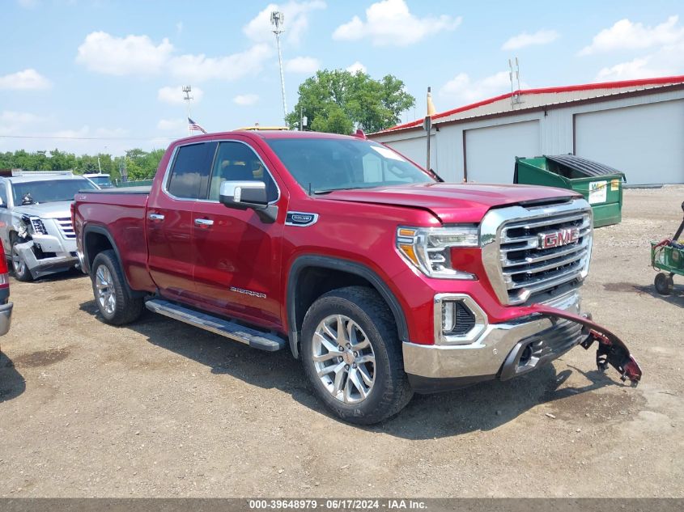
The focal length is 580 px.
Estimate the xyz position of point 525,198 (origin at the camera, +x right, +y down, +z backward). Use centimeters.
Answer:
(114, -36, -360)

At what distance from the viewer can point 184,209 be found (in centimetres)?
509

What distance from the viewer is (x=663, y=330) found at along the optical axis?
5.40 m

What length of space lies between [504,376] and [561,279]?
85cm

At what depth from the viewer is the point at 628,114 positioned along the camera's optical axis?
2242 centimetres

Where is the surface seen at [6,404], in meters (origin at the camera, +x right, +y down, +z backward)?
(-2.59, 1.14, -4.48)

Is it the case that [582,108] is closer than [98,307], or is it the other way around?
[98,307]

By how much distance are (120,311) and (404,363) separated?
3983 mm

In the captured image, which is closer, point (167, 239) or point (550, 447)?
point (550, 447)

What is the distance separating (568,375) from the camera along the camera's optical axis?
4484 millimetres

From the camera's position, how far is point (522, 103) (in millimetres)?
31969

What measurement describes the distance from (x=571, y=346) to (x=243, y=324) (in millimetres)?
2613

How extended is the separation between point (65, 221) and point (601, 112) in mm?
20955

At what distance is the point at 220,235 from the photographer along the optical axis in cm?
464

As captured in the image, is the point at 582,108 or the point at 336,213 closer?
the point at 336,213

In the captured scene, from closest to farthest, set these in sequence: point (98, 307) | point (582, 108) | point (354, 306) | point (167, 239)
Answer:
point (354, 306), point (167, 239), point (98, 307), point (582, 108)

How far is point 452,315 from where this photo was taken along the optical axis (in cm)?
332

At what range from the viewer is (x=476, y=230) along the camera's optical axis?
334 centimetres

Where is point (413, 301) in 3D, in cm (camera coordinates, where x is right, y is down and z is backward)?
(41, 26, -333)

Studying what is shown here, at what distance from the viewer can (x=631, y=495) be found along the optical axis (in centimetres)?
295

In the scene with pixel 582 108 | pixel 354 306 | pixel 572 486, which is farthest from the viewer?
pixel 582 108

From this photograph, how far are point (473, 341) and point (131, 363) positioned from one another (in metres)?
3.33

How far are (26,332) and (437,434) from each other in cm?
498
